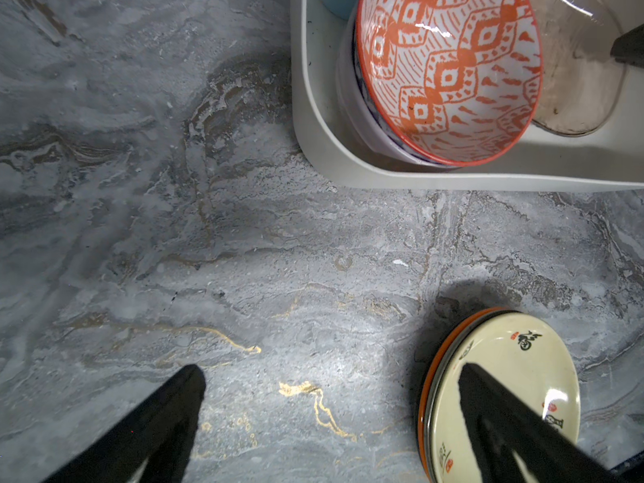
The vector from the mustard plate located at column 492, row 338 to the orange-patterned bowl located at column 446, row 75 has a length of 19.3cm.
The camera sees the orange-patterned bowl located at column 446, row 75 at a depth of 18.3cm.
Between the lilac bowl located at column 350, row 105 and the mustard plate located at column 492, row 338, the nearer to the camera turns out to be the lilac bowl.
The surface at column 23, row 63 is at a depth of 15.9cm.
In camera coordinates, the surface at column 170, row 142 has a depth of 18.0cm.
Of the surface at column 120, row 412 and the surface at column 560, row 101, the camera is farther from the surface at column 560, row 101.
